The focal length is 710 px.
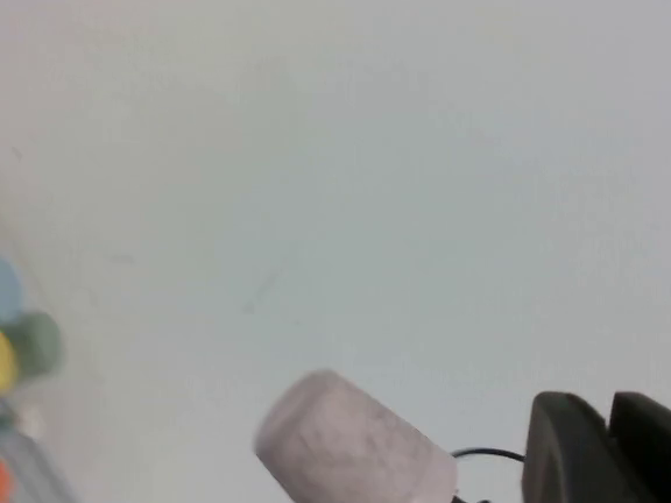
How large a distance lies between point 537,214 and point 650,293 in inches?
5.11

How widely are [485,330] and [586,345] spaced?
9.3 cm

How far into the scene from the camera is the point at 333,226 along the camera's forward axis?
66.2 cm

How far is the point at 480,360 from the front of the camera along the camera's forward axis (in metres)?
0.687

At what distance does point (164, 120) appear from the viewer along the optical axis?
617mm

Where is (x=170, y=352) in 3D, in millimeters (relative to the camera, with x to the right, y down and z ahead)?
(-175, 107, 750)

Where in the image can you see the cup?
(357,458)

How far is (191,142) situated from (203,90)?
50 millimetres

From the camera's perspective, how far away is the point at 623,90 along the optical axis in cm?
56.3

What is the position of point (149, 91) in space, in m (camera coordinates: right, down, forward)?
(-0.157, -0.135, 0.603)

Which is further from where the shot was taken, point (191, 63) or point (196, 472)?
point (196, 472)

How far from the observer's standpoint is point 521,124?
1.906 ft

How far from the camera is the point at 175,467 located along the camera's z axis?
32.96 inches

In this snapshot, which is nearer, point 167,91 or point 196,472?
point 167,91

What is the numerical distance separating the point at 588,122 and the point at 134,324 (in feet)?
1.560

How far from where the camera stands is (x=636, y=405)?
10.9 centimetres

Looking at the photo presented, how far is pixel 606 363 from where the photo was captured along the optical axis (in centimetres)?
67.1
